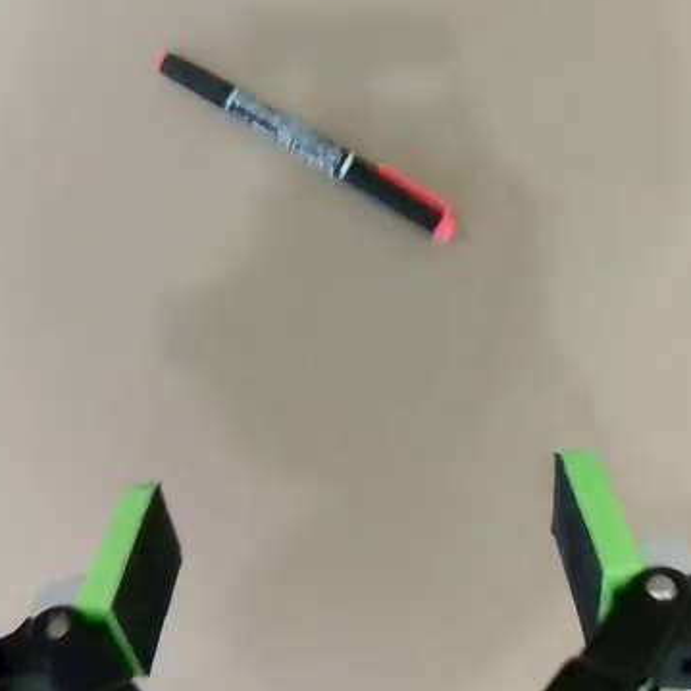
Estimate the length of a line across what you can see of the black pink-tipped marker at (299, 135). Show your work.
Physical size ≈ 13.5 cm
Opposite edges: (166, 55), (455, 229)
Apparent size = √((455 - 166)² + (229 - 55)²) = 337 px
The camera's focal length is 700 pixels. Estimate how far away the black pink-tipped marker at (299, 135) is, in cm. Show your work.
Distance = focal length × physical size / apparent size = 700 × 13.5 / 337 = 28.0 cm
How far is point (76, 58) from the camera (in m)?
0.273
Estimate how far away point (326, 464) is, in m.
0.308
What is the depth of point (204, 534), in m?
0.321
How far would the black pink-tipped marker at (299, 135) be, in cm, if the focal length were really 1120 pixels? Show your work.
Distance = focal length × physical size / apparent size = 1120 × 13.5 / 337 = 44.9 cm
